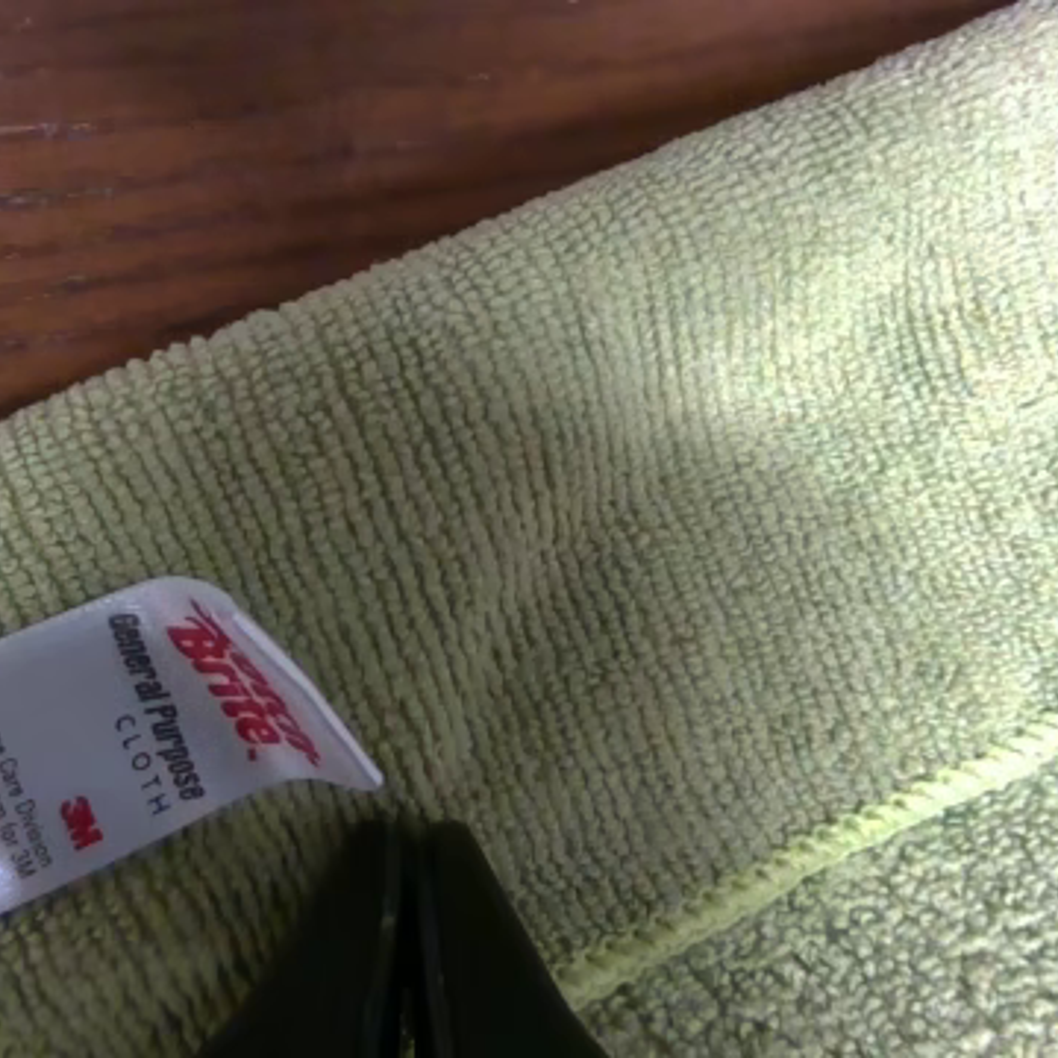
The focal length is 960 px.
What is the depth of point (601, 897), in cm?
9.4
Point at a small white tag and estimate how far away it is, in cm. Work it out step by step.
Pixel: (113, 721)
Edge pixels: (71, 613), (148, 841)
Size in the image = √((148 - 71)² + (841 - 613)²) = 241 px
True size ≈ 2.2 cm
Distance from the camera = focal length × true size / size in the image = 960 × 2.2 / 241 = 8.8 cm
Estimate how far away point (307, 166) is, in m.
0.109
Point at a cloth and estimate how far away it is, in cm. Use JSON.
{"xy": [759, 501], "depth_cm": 10.2}
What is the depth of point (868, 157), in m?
0.106
